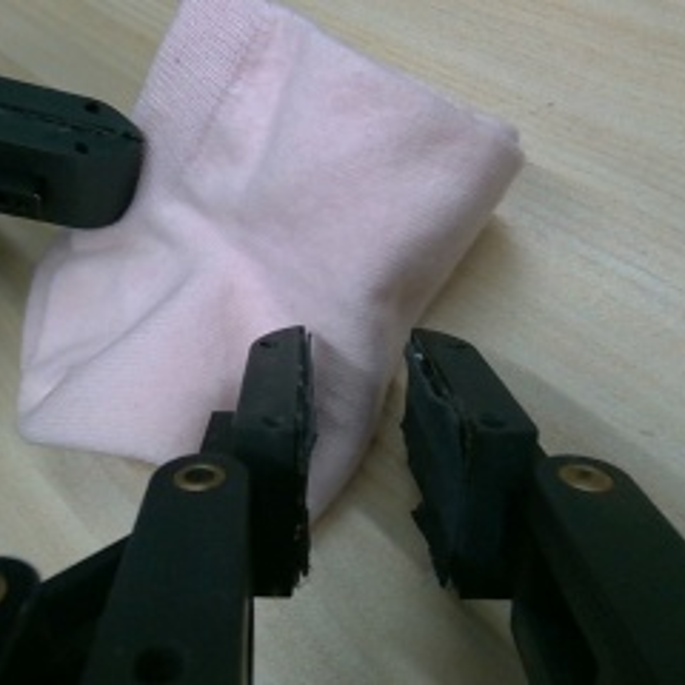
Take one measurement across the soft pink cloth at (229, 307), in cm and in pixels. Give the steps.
Physical size ≈ 6.8 cm
Endpoints: (148, 457), (364, 61)
Size in pixels = √((364 - 148)² + (457 - 61)²) = 451 px
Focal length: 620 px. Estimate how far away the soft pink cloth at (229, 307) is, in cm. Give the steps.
Distance = focal length · physical size / size in pixels = 620 · 6.8 / 451 = 9.3 cm
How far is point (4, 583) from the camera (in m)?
0.054
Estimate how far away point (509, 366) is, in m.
0.115
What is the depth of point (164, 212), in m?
0.131
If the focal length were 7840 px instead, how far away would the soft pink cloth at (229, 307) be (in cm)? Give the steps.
Distance = focal length · physical size / size in pixels = 7840 · 6.8 / 451 = 118.2 cm
